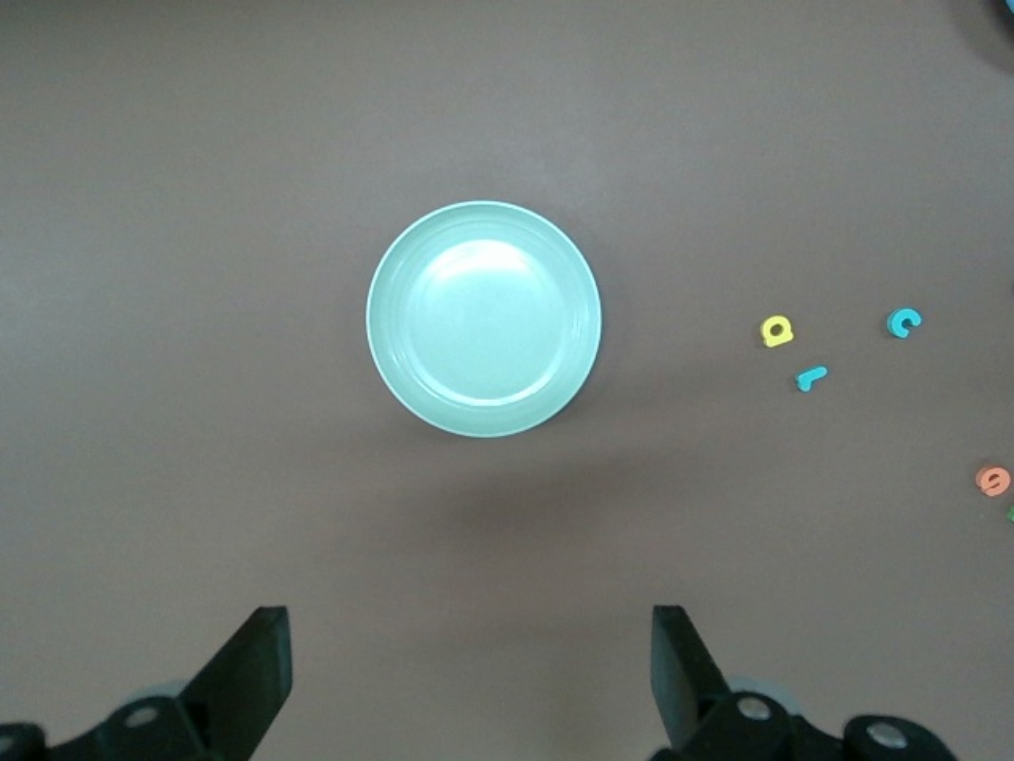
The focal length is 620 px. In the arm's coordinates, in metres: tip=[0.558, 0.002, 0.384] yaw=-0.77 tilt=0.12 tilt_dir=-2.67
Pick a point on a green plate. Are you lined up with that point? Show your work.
Green plate: at (484, 309)
Going straight down, the gripper lands at: (517, 369)
Gap right in the picture ~ -0.028 m
Gap up in the picture ~ 0.052 m
Picture right, in the arm's axes = (cos(yaw), sin(yaw)) = (cos(-0.77), sin(-0.77)) = (0.718, -0.696)
Picture up, in the arm's axes = (-sin(yaw), cos(yaw)) = (0.696, 0.718)
Move = gap right * picture right + gap up * picture up = -0.028 * (0.718, -0.696) + 0.052 * (0.696, 0.718) = (0.016, 0.057) m
Target = tip + move = (0.558, 0.002) + (0.016, 0.057) = (0.574, 0.059) m
Length of the move = sqrt(0.016**2 + 0.057**2) = 0.059 m
Lined up (within 0.02 m)? 0.059 >= 0.02, so no
